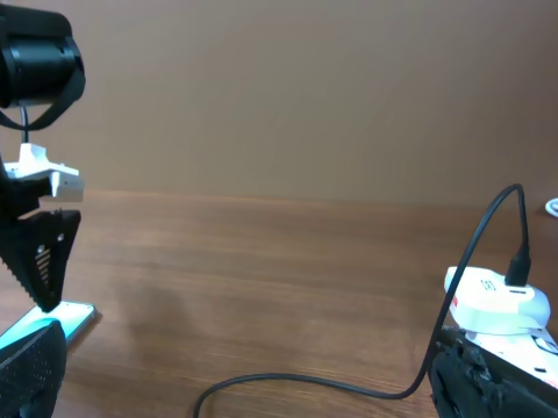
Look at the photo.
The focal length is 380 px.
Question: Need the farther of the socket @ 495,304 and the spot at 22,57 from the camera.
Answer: Farther: the socket @ 495,304

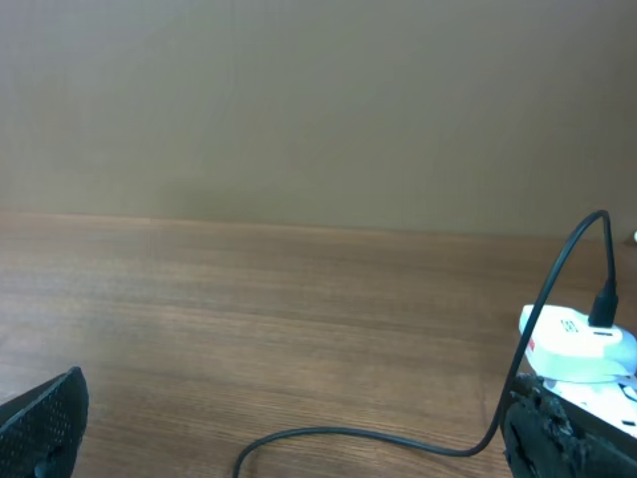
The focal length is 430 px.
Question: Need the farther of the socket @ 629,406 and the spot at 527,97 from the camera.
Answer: Farther: the spot at 527,97

